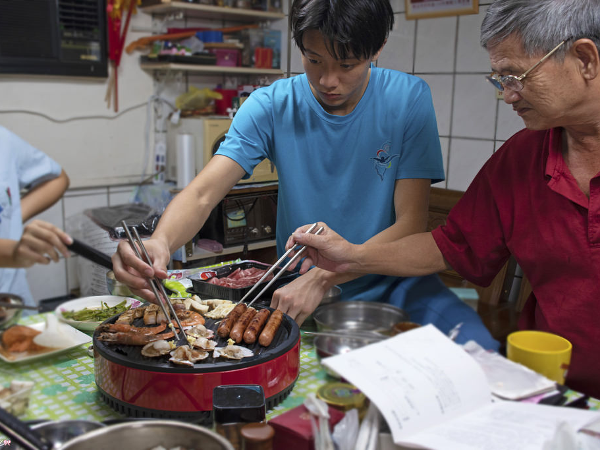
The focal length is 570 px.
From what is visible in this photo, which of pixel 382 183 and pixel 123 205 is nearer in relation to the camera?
pixel 123 205

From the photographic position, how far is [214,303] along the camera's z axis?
119cm

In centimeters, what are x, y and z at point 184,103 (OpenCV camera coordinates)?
(-25, -26, 122)

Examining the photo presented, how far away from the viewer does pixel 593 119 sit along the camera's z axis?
110 centimetres

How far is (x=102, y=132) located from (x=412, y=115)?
62 cm

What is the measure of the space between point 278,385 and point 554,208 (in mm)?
648

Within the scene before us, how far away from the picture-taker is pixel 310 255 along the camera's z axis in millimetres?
1203

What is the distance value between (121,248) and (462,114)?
2.34 feet

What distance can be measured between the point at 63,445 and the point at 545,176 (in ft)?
3.22

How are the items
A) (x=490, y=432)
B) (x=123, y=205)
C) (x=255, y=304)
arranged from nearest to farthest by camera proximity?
(x=490, y=432) → (x=123, y=205) → (x=255, y=304)

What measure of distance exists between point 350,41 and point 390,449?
73cm

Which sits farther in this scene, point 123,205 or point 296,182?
point 296,182

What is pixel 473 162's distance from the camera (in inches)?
47.2

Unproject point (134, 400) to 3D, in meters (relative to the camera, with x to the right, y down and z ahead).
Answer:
(-0.27, 0.28, 0.90)

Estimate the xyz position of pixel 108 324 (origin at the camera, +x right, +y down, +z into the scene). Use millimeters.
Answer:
(-348, 181, 1019)

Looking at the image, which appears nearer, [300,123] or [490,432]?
[490,432]

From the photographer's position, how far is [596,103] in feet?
3.50

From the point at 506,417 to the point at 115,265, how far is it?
62 centimetres

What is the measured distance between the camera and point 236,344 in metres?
1.03

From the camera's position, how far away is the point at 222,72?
57.4 inches

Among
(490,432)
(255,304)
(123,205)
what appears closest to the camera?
(490,432)

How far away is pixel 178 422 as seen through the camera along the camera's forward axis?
770 millimetres

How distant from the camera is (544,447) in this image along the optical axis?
0.76 m
